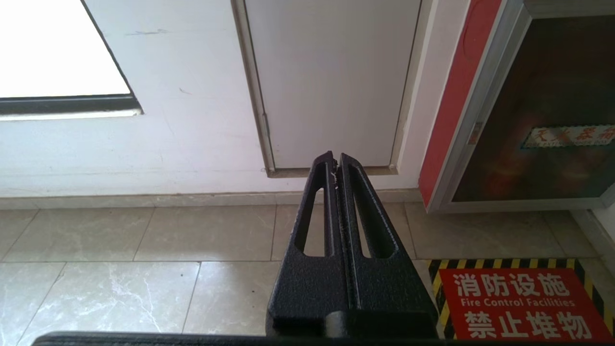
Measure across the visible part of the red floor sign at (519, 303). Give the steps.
Actual span ≈ 50.9 cm
Edge pixels: (447, 302), (593, 305)
Span in the image = √((593 - 447)² + (305 - 302)²) = 146 px
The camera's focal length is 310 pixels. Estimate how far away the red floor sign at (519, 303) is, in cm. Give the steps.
Distance = focal length × actual span / span in the image = 310 × 50.9 / 146 = 108.1 cm
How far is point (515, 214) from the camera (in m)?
1.37
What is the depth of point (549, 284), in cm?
116.2
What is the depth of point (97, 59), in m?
1.07
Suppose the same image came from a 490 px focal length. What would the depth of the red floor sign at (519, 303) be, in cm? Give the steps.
Distance = focal length × actual span / span in the image = 490 × 50.9 / 146 = 170.8 cm
